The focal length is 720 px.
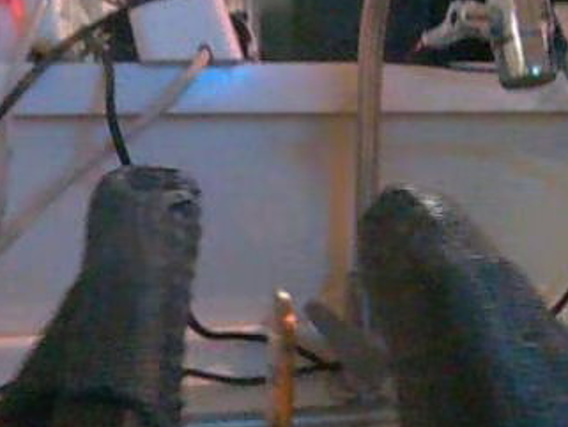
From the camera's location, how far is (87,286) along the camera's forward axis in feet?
0.25

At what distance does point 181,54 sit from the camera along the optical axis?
47.0 cm

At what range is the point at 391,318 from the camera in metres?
0.09

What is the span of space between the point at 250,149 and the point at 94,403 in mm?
464

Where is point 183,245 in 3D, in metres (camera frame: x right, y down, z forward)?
(-0.013, 0.004, 0.091)

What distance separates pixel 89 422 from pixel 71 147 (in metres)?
0.45

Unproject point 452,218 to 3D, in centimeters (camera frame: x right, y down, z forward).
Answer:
(2.1, 0.1, 9.1)

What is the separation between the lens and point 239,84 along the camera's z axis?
1.649 ft

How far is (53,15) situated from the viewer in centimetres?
47.6

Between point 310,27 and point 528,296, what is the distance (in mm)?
548

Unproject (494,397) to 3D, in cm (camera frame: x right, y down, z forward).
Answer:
(1.9, 1.6, 6.5)

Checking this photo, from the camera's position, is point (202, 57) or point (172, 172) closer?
point (172, 172)

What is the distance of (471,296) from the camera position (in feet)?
0.24

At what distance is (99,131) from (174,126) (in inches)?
2.11

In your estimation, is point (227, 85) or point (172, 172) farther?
point (227, 85)

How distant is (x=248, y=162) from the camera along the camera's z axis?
521 mm

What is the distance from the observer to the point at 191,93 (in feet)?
1.62

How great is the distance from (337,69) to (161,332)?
46.2 centimetres

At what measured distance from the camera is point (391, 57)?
1.763ft

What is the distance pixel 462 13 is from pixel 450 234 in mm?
244
